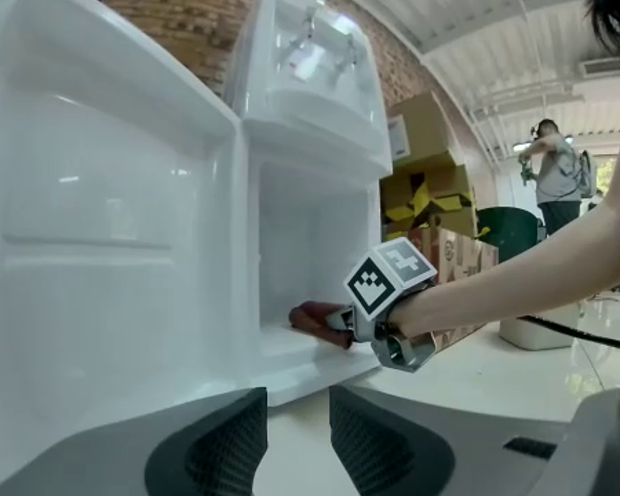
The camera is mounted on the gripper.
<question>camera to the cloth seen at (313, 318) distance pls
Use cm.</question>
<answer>37.5</answer>
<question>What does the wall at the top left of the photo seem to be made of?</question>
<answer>Brick</answer>
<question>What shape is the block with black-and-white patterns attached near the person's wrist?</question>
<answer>A cube</answer>
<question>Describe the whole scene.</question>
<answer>An arm wearing a device with a patterned marker cube reaches into an open white compartment, where a reddish-brown item lies. Cardboard boxes are stacked behind it against a brick wall. Another person stands in the background of the bright room, and dark gripper fingers show at the bottom of the view.</answer>
